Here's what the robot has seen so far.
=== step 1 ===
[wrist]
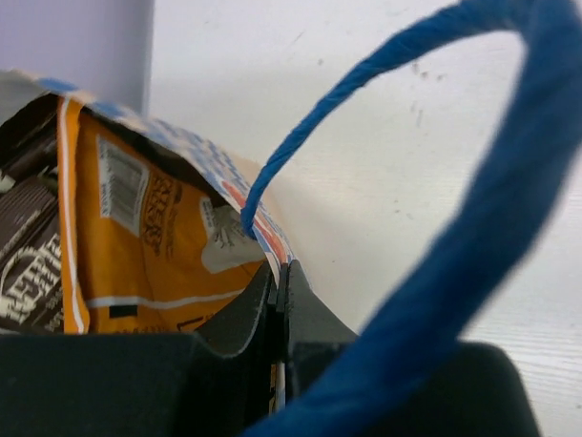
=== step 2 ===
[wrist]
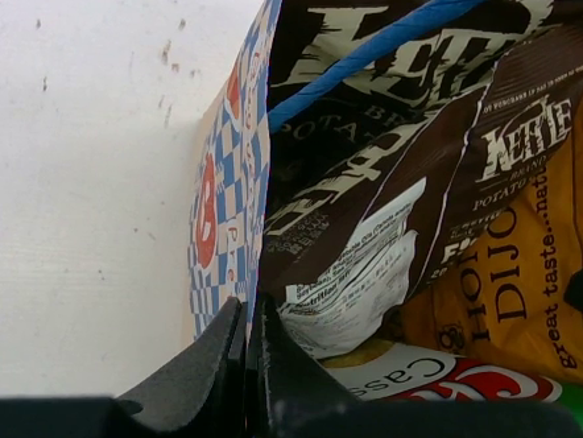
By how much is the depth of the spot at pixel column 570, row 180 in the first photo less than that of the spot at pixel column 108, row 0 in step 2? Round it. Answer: 3 inches
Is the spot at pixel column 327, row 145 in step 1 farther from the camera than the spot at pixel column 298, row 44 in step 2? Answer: Yep
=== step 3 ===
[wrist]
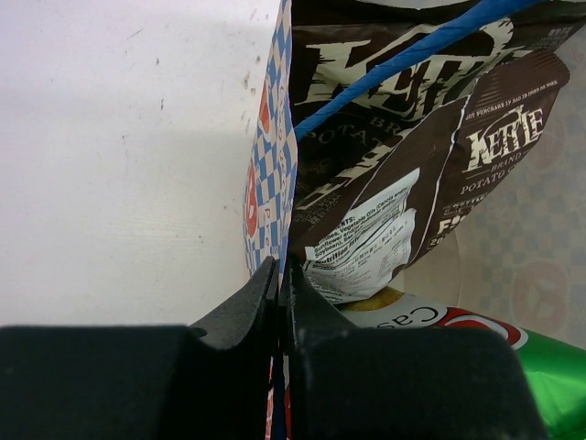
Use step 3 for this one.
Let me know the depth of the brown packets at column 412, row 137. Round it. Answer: 6 inches
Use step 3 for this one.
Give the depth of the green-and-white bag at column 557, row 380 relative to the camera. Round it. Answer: 6 inches
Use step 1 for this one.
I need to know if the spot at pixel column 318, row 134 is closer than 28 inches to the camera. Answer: Yep
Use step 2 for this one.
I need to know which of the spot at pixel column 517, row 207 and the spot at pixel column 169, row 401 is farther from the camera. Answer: The spot at pixel column 517, row 207
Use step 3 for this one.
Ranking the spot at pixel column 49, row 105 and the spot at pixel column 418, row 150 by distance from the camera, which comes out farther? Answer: The spot at pixel column 49, row 105
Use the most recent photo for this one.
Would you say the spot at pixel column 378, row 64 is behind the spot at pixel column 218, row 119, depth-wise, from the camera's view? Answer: Nope
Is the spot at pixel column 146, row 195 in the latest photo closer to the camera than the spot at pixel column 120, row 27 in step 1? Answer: Yep
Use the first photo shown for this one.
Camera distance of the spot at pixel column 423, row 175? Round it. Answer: 14 inches
